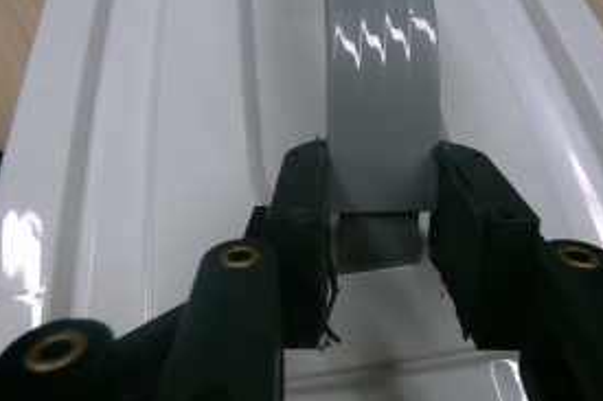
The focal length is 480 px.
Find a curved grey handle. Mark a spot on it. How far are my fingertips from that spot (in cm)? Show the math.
Where the fingertips would meet: at (379, 176), depth ≈ 11.2 cm
Curved grey handle: at (382, 33), depth ≈ 9.9 cm
Forward = object depth - fingertip depth = 9.9 - 11.2 = -1.3 cm
Right of the fingertips ≈ 0.0 cm
Down from the fingertips ≈ -3.0 cm
Straight-line distance = sqrt(forward^2 + right^2 + down^2) = sqrt((-1.3)^2 + 0.0^2 + (-3.0)^2) = 3.3 cm
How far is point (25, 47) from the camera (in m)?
0.317
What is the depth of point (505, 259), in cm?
7.3
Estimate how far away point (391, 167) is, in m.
0.097
